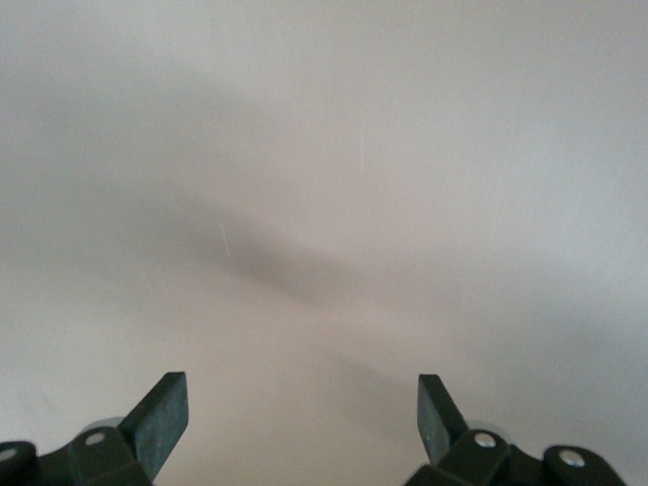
Operator: Compute the depth of point <227, 255> in camera coordinates. Tell me briefly.
Robot: Somewhere near 0.242 m.
Operator: Now determine: point <285, 68> or point <618, 416>, which is farther from the camera? Tell me briefly.
Robot: Point <618, 416>.
Operator: Judging from the image, how far is point <619, 262> from point <285, 68>? Tell me briefly.
Robot: ~0.231 m
Operator: Distance from point <390, 258> to point <542, 160>? Tell me briefly.
Robot: Somewhere around 0.104 m.
Operator: i need the depth for point <390, 258>
Tell me briefly.
Robot: 0.240 m or so.
Operator: How far is it from point <618, 416> over to point <263, 289>? Tell me briefly.
Robot: roughly 0.256 m
Operator: Please verify whether the lens is less than 0.43 m from point <263, 289>.
Robot: Yes
